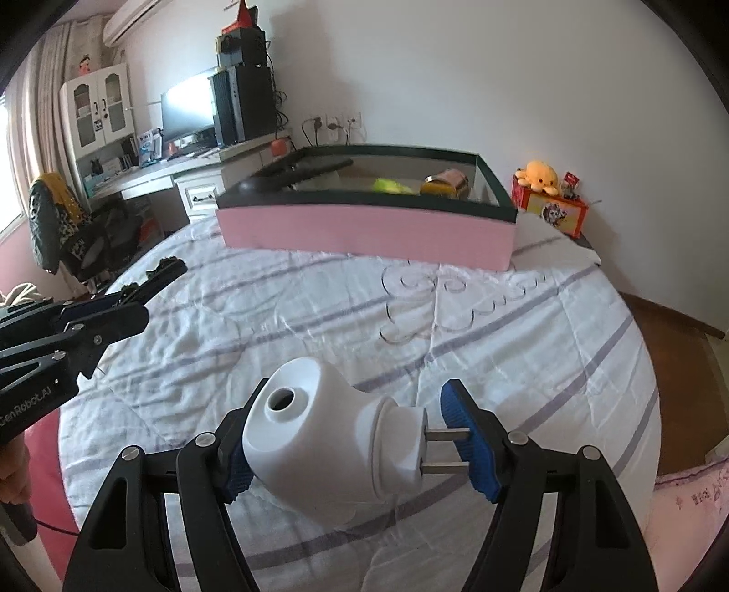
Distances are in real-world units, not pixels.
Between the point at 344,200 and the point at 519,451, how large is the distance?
8.13 inches

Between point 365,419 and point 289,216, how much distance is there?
7.99 inches

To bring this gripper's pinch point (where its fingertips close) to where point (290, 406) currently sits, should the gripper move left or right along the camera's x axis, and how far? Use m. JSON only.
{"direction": "left", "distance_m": 0.021}

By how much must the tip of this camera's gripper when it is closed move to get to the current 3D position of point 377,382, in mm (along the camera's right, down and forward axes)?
(9, 1, 18)

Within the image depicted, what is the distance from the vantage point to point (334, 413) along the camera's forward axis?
78mm

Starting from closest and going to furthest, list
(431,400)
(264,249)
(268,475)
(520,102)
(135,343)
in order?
(268,475) → (431,400) → (135,343) → (264,249) → (520,102)

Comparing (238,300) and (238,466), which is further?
(238,300)

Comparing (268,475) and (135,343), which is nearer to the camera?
(268,475)

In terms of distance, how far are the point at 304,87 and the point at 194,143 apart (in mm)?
768

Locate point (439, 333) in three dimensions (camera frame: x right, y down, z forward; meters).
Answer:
(0.051, 0.013, 0.170)

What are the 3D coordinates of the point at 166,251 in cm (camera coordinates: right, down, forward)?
(-23.2, -7.3, 27.6)

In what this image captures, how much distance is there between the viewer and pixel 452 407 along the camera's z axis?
100 millimetres

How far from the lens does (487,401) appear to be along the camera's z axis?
131 mm

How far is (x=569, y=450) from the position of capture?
10.1cm

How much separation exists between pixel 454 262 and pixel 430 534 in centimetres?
19.9

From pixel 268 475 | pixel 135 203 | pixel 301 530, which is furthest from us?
pixel 135 203

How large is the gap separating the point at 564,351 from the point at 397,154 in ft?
1.169

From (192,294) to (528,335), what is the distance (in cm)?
26.2

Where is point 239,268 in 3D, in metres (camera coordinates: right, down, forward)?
(-0.108, -0.040, 0.238)

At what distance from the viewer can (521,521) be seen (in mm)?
41

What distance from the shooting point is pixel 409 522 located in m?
0.091

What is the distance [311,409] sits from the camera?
0.075 metres

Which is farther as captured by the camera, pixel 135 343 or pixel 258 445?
pixel 135 343

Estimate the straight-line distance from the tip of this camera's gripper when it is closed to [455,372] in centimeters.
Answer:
5.5

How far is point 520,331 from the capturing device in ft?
0.540

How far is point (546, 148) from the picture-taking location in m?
0.887

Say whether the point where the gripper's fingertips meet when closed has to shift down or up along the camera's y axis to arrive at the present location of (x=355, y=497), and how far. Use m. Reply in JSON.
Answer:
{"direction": "down", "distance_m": 0.021}
